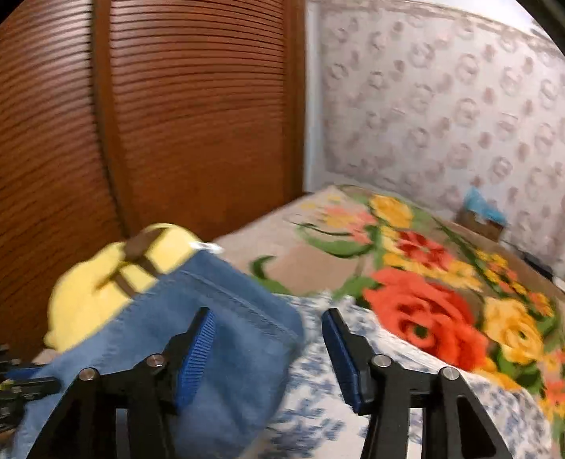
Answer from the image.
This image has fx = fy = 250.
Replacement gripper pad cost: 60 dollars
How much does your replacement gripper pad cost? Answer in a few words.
60 dollars

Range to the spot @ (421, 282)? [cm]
56.0 cm

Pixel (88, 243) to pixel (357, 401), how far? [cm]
60.2 cm

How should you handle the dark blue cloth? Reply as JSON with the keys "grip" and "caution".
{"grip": "pinch a fold of the fabric gently between the fingers", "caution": "lift slowly so it doesn't snag or drag nearby things along"}

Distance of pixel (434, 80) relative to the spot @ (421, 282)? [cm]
127.5 cm

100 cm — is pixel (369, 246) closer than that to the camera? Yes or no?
yes

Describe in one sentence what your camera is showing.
Black gripper fingers are in front of a dark blue cloth, a blue-and-white patterned fabric and a bright floral fabric, with something yellow with brown parts, brown slatted wood and a pale patterned backdrop behind them.

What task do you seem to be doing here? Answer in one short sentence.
I seem to be handling or tidying cloth items.

